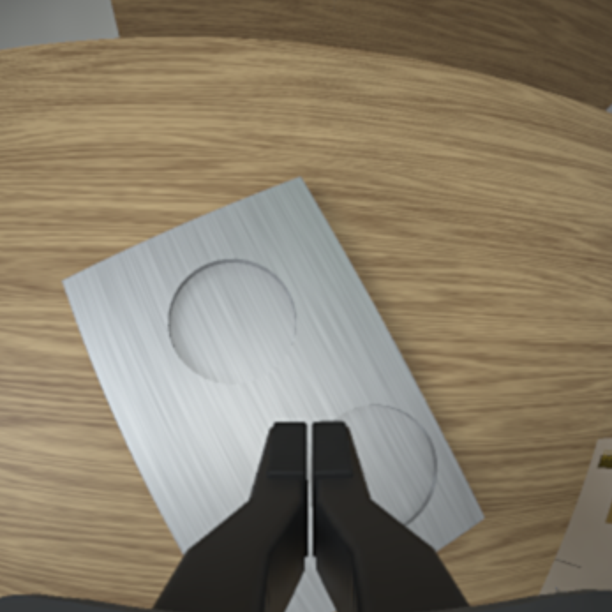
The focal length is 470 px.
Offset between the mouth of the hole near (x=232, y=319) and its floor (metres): 0.005 meters
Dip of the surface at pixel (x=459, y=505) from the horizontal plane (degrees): 0°
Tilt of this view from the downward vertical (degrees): 17°
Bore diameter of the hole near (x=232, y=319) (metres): 0.052 meters
